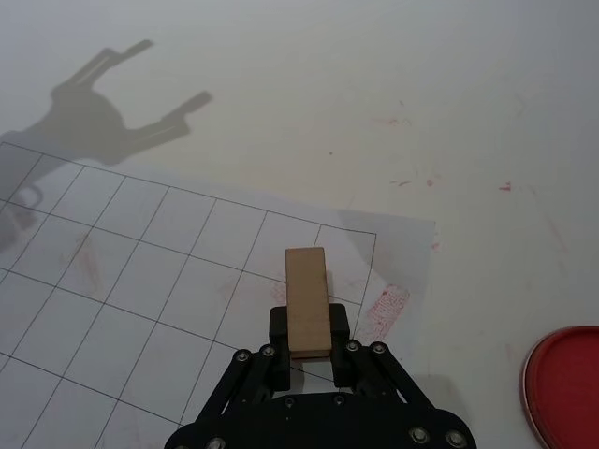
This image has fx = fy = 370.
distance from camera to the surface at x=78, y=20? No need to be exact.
29 centimetres
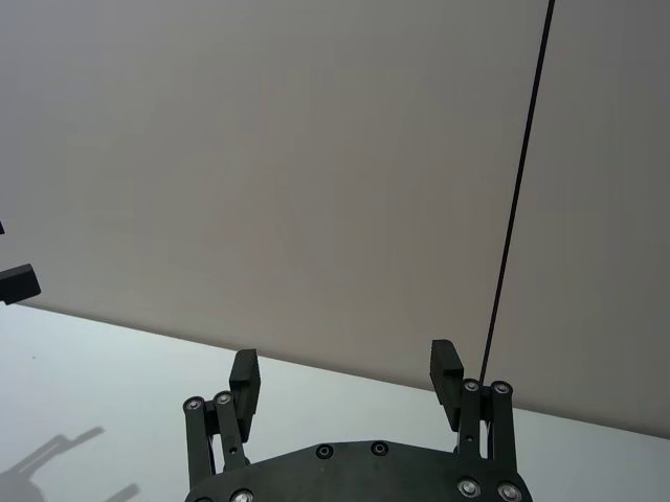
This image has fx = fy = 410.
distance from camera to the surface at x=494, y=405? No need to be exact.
13 centimetres
